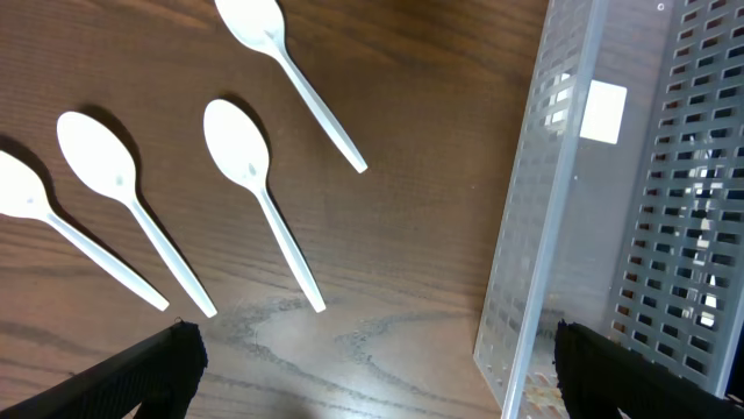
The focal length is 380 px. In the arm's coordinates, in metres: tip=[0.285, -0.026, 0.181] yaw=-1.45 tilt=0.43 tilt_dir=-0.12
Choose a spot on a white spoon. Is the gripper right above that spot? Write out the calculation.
White spoon: at (251, 29)
Going straight down, the gripper lands at: (346, 244)
Offset right in the image ≈ -0.067 m
Offset up in the image ≈ 0.152 m
Image right, in the arm's axes = (cos(yaw), sin(yaw)) = (cos(-1.45), sin(-1.45)) = (0.121, -0.993)
Image up, in the arm's axes = (-sin(yaw), cos(yaw)) = (0.993, 0.121)
Move = offset right × image right + offset up × image up = -0.067 × (0.121, -0.993) + 0.152 × (0.993, 0.121) = (0.143, 0.085) m
Target = tip + move = (0.285, -0.026) + (0.143, 0.085) = (0.428, 0.059) m
Length of the move = √(0.143² + 0.085²) = 0.166 m
Lined up (within 0.02 m)? 0.166 ≥ 0.02, so no
